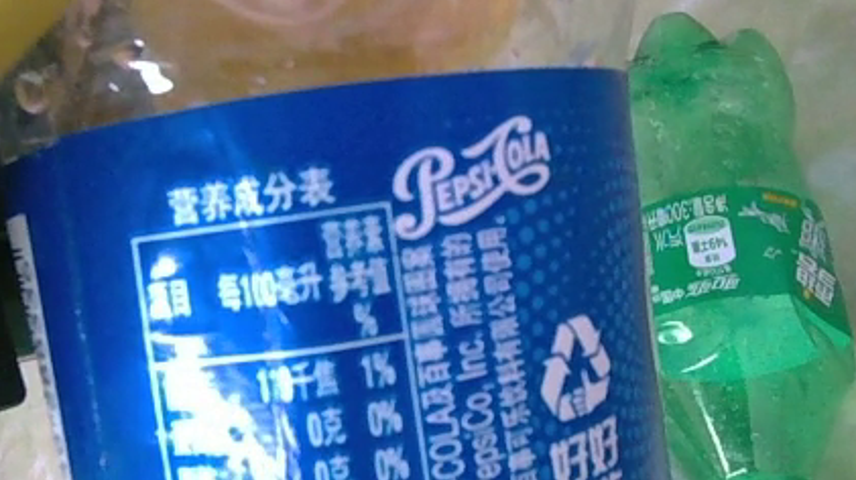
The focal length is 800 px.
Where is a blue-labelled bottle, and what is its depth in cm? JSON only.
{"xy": [316, 143], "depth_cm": 5.2}
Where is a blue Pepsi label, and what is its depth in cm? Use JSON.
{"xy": [342, 314], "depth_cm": 5.2}
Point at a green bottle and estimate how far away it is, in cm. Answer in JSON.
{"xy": [749, 310], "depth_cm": 18.6}
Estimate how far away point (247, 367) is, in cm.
5.2
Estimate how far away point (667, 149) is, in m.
0.220
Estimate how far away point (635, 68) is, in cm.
24.1
